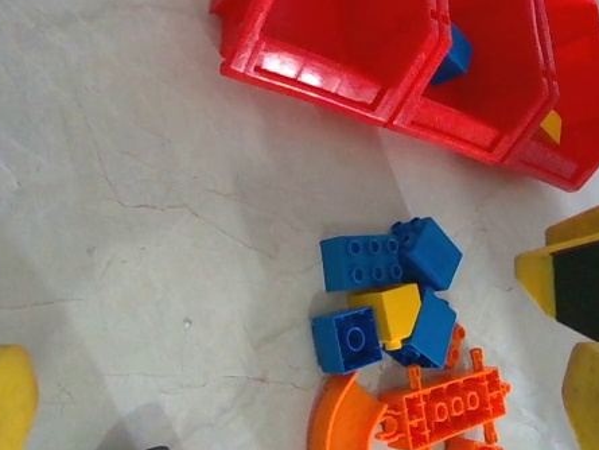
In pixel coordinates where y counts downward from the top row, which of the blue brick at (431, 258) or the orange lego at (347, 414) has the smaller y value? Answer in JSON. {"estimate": "the blue brick"}
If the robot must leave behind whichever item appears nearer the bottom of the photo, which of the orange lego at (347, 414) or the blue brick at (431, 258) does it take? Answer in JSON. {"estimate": "the blue brick"}
